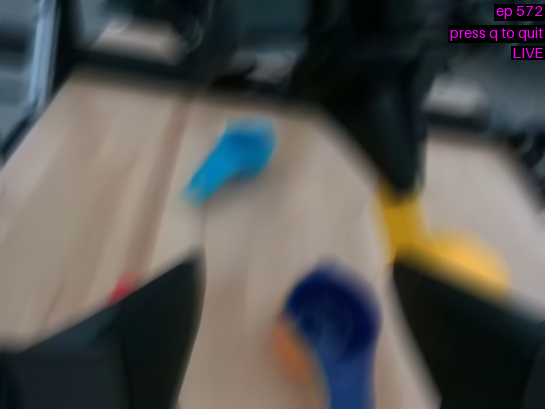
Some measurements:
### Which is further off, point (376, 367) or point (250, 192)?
Point (250, 192)

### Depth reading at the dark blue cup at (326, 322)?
327 millimetres

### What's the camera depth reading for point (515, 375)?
62 millimetres

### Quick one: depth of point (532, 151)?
641 millimetres

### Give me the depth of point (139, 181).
419 millimetres

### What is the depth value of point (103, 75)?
537 millimetres

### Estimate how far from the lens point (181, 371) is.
87 millimetres

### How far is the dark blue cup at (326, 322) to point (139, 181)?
257 millimetres

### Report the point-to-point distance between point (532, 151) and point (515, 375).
717 millimetres

